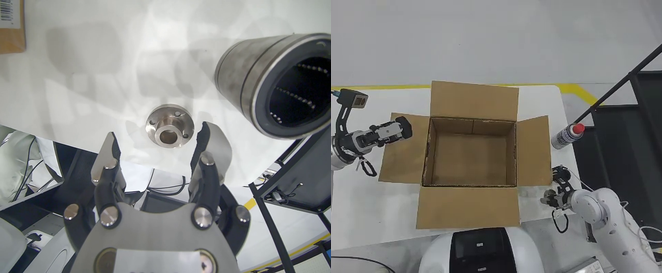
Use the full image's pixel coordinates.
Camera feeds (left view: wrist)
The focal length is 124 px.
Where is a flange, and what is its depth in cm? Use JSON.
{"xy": [169, 127], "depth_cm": 12.4}
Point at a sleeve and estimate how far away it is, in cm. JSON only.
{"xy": [258, 77], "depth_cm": 5.0}
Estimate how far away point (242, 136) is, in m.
0.14
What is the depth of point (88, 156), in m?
0.56
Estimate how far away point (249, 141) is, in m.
0.14
